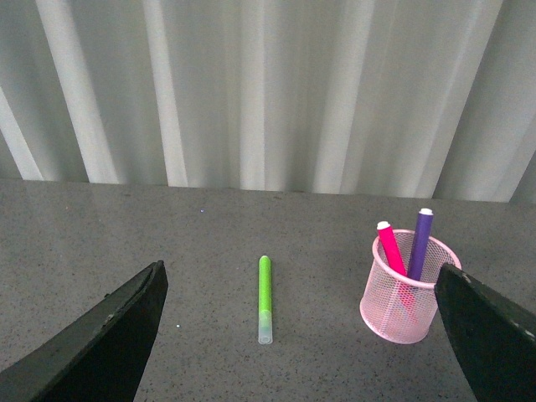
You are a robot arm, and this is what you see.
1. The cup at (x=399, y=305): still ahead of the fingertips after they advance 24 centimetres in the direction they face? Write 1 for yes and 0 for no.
0
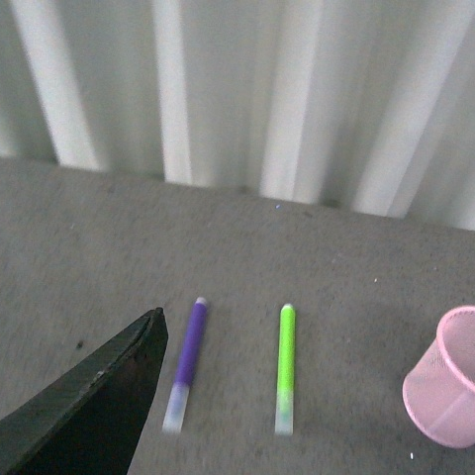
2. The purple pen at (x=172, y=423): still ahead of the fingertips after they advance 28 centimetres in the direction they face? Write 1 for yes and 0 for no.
0
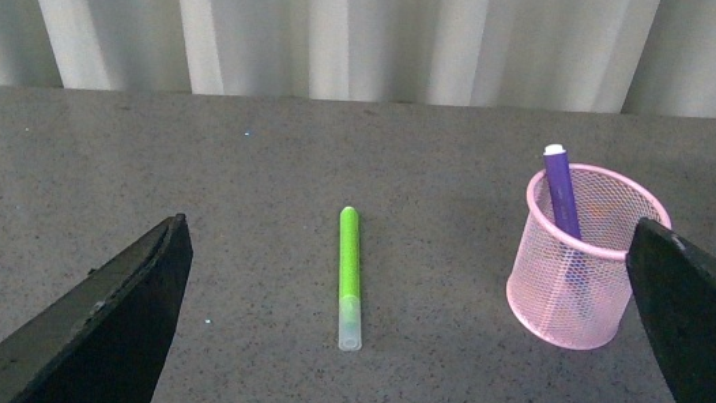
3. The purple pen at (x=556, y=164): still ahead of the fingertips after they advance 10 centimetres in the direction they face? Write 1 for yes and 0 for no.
1
